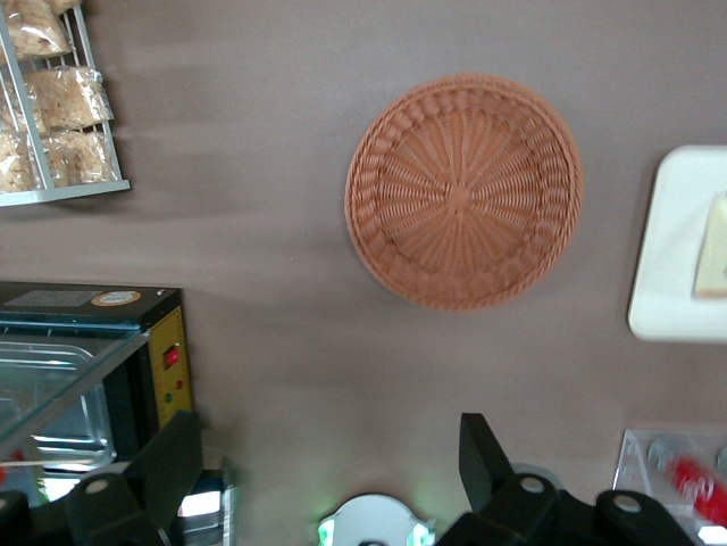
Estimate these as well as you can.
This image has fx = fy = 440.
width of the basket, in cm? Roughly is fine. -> 29 cm
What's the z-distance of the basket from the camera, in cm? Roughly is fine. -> 58 cm
